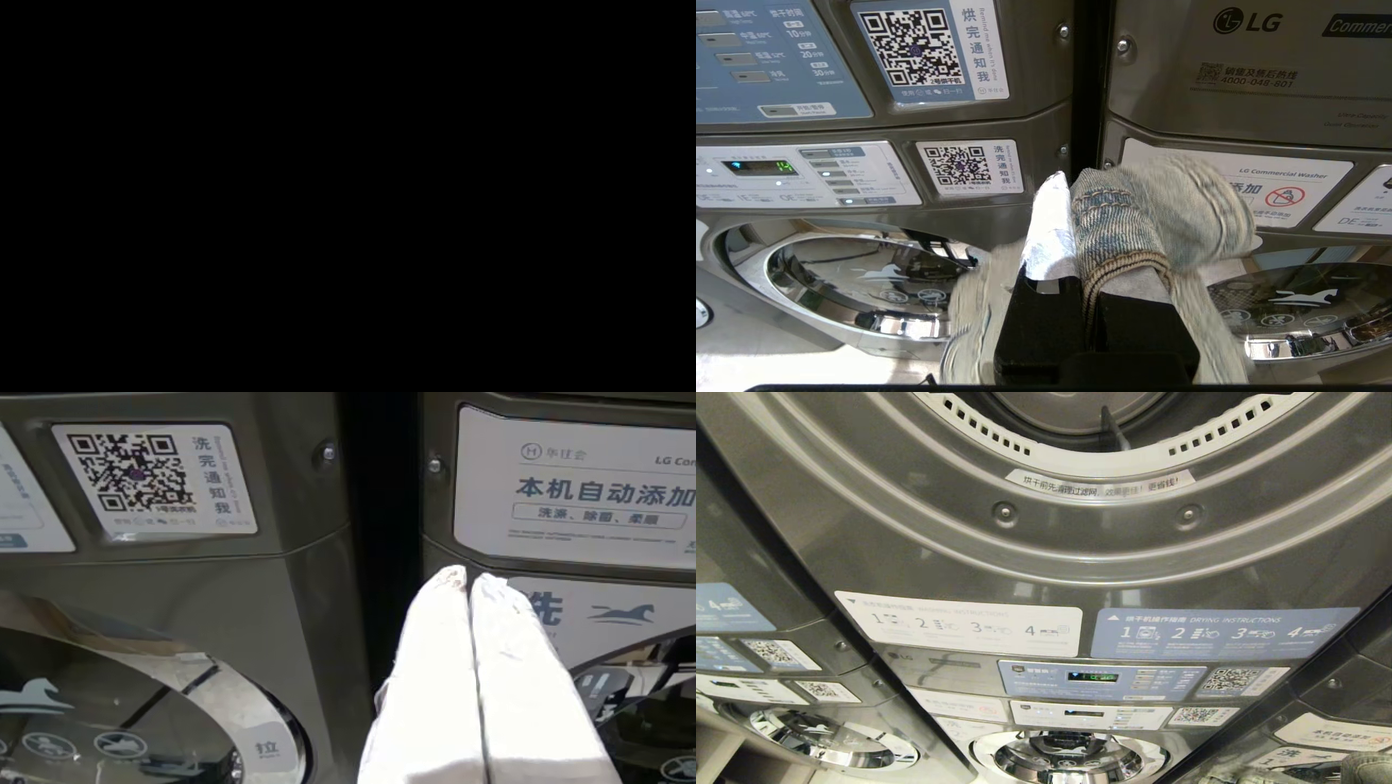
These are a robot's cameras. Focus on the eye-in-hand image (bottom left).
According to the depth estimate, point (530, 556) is 43.4 cm from the camera.
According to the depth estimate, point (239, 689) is 62.3 cm from the camera.
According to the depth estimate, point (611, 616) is 46.8 cm from the camera.
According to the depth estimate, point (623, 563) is 42.5 cm from the camera.
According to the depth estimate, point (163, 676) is 60.9 cm from the camera.
